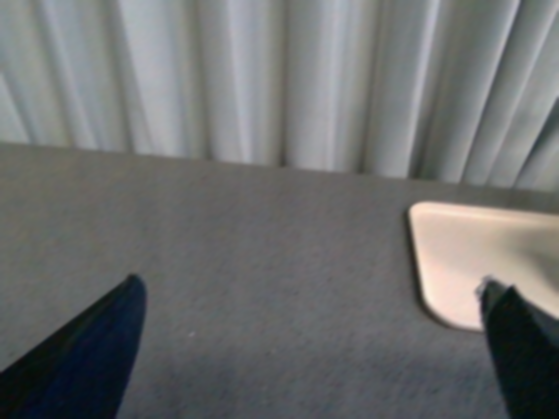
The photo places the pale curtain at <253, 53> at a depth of 61 cm.
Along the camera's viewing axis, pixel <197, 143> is 72 cm out.
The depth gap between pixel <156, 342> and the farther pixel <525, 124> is 21 cm.
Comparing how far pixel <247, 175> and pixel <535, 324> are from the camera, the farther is pixel <247, 175>.
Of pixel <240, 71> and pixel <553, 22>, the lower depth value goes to pixel <553, 22>.
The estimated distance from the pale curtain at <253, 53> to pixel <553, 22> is 39 cm.
